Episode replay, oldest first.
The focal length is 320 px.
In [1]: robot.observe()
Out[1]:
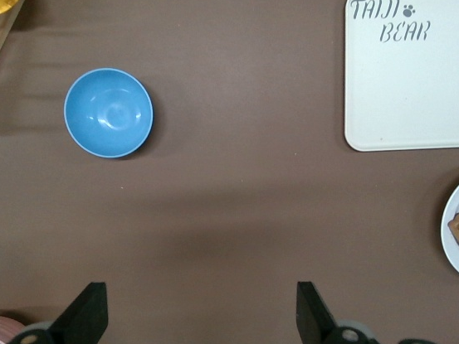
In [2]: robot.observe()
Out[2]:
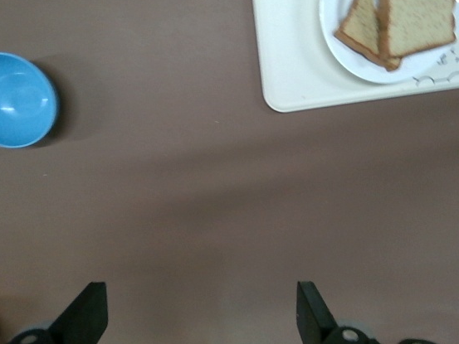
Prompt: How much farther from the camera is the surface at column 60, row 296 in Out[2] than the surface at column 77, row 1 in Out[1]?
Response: 8.3 cm

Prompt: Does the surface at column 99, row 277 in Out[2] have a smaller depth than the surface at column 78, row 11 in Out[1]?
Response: no

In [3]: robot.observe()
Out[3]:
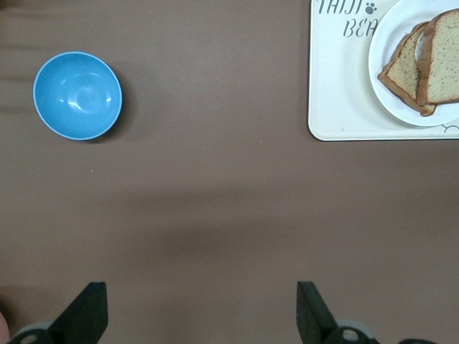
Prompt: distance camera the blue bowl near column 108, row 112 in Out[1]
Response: 51.8 cm

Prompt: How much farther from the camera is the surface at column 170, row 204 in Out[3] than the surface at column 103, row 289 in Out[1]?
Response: 42.8 cm

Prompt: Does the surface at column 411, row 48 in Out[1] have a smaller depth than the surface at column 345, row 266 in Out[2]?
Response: yes

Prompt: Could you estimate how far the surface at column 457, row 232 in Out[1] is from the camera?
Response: 54.0 cm

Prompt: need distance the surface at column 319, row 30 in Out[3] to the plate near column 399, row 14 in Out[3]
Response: 13.8 cm

